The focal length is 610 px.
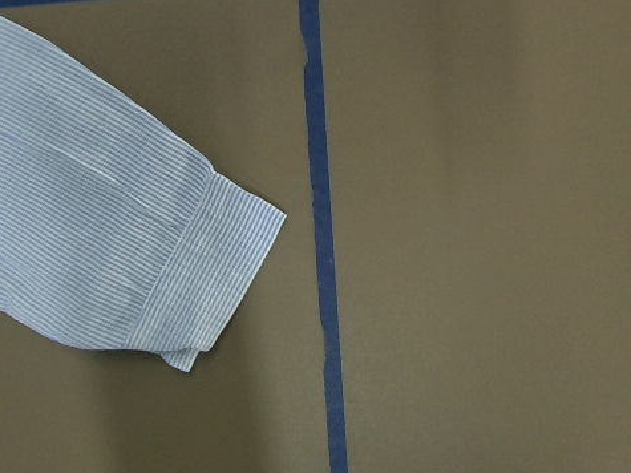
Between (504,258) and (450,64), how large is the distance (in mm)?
103

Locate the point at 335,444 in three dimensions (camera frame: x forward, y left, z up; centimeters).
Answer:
(33.8, -1.1, -11.5)

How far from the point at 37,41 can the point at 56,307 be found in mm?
138

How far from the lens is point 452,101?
31.0 cm

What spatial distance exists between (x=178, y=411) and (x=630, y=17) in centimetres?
31.0

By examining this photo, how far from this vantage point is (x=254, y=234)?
1.058ft

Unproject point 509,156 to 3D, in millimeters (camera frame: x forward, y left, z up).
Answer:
(314, -99, 41)

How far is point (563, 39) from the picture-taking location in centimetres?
30.4

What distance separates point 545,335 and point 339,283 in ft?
0.372

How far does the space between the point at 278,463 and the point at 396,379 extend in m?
0.081

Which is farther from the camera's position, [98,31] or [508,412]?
[508,412]

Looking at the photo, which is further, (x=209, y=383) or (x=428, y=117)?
(x=209, y=383)

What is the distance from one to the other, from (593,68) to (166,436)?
0.973ft

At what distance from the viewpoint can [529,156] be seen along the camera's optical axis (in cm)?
31.3

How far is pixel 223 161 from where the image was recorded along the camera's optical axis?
1.047 feet

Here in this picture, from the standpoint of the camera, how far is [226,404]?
1.110 feet

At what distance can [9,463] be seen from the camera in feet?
1.137

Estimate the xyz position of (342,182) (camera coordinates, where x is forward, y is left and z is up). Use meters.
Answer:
(0.318, -0.014, 0.028)

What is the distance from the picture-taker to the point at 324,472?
0.341m

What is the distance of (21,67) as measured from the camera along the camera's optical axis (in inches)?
12.29
